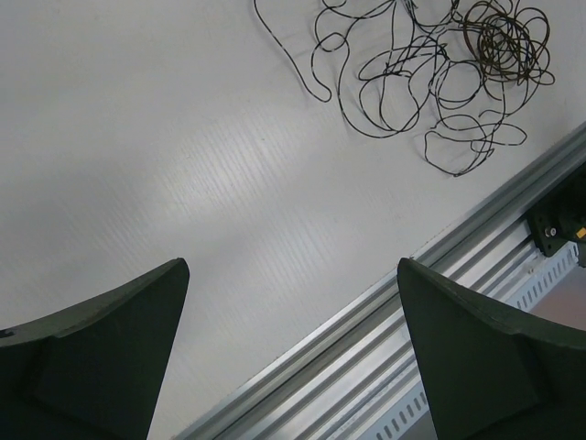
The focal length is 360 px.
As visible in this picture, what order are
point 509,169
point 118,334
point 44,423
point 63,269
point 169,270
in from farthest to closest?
point 509,169
point 63,269
point 169,270
point 118,334
point 44,423

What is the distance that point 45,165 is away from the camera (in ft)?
0.81

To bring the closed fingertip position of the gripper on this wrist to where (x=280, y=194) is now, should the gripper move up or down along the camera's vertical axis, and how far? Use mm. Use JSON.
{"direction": "up", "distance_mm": 44}

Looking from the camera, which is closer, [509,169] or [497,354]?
[497,354]

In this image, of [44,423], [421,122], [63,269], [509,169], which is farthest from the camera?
[509,169]

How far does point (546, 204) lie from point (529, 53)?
0.598ft

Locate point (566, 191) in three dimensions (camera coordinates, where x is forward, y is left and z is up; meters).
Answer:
(0.455, -0.348, 0.044)

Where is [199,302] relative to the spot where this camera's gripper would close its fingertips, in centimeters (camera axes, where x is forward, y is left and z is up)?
(14.7, 7.8, -4.6)

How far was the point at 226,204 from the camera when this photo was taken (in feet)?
0.98

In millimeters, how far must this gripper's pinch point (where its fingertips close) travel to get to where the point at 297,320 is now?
197

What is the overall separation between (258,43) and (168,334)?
0.842ft

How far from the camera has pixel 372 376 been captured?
37.0 centimetres

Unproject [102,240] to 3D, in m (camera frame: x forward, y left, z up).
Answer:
(0.265, 0.143, -0.011)

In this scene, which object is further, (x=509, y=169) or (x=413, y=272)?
(x=509, y=169)

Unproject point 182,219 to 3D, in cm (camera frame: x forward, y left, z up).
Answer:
(28.6, 9.0, 0.5)

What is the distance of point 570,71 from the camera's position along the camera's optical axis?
460 millimetres

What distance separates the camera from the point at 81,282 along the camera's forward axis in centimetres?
26.2

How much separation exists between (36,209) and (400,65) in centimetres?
33.9

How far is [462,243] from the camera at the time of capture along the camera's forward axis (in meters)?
0.41

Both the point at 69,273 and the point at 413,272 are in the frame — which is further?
the point at 69,273

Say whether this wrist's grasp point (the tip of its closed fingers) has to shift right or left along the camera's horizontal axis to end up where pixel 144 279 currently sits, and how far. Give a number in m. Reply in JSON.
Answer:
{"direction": "left", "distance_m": 0.048}

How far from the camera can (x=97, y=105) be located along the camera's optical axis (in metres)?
0.26

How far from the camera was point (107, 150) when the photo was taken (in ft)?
0.86

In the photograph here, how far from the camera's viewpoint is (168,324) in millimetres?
128

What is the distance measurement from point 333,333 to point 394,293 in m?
0.08

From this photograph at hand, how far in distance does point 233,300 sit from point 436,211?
0.23 meters

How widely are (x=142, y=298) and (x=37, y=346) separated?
0.04 meters
